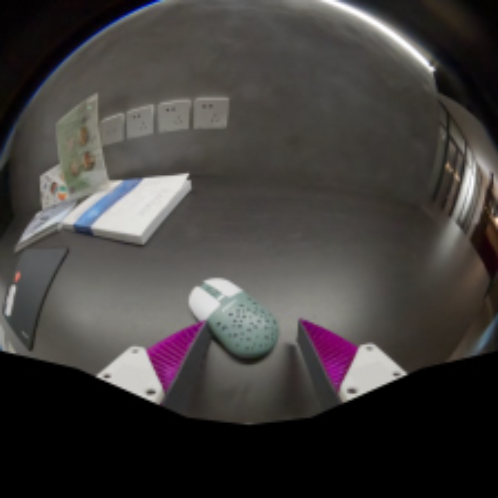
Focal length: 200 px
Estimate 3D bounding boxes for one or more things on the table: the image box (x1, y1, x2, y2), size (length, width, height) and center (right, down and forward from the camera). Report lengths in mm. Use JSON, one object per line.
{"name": "green and white computer mouse", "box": [189, 278, 278, 358], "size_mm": [100, 51, 39], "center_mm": [-18, 72, 188]}

